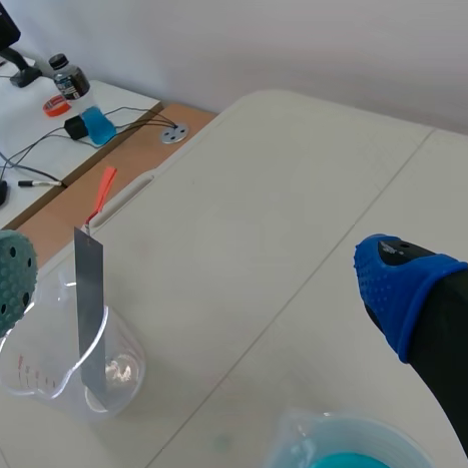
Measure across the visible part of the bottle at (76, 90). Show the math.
Actual size ≈ 22.1 cm
Edge pixels: (56, 55), (105, 141)
Size in the image = √((105 - 56)² + (141 - 55)²) = 99 px
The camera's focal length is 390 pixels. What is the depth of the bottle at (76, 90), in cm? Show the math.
Depth = focal length · actual size / size in the image = 390 · 22.1 / 99 = 87.1 cm
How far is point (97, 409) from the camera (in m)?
0.31
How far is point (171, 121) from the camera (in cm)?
100.1
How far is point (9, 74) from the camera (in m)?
1.50
